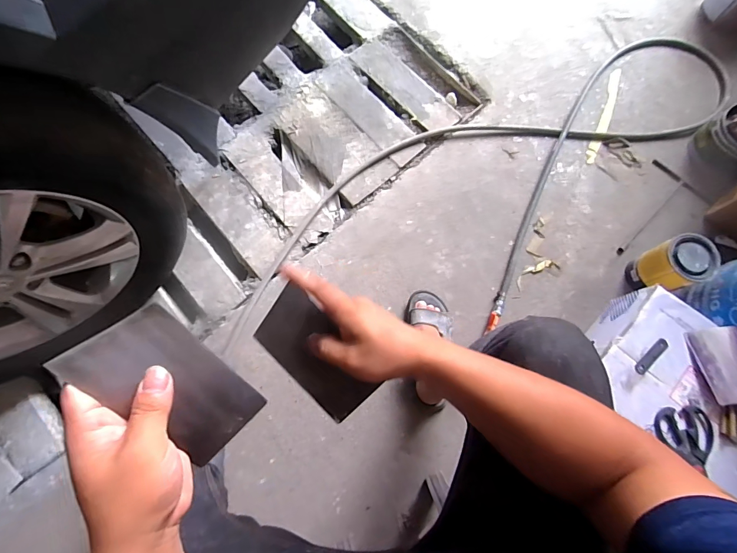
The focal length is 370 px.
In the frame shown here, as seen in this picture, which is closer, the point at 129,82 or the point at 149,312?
the point at 149,312

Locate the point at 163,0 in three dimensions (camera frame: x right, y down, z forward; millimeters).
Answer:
(-244, -328, 467)

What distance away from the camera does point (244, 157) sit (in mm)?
1038

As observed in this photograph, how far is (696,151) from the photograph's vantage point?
104.6 centimetres

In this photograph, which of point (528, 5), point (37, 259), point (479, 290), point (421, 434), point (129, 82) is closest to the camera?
point (129, 82)

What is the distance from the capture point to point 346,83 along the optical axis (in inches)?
43.03

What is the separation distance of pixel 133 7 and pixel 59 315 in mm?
644

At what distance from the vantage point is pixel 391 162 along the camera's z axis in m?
1.020

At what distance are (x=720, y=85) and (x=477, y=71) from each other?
71.9cm

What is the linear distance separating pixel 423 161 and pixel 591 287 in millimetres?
540

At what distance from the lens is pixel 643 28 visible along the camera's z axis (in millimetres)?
1187

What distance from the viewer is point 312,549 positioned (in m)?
0.471

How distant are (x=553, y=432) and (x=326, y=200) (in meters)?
0.821

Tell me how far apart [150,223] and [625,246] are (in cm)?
111.9

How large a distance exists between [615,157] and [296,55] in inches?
43.44

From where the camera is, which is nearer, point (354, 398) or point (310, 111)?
point (354, 398)

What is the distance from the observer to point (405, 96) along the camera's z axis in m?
1.074

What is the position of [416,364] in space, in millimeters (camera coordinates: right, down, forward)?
(43, 79, 330)

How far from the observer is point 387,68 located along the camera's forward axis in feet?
3.633

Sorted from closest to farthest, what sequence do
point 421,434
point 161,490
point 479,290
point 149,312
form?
point 161,490
point 149,312
point 421,434
point 479,290

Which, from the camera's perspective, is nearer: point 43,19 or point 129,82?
point 43,19

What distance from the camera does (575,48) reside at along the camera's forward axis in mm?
1133

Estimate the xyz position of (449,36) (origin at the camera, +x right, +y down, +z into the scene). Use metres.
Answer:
(0.250, -0.728, 1.154)
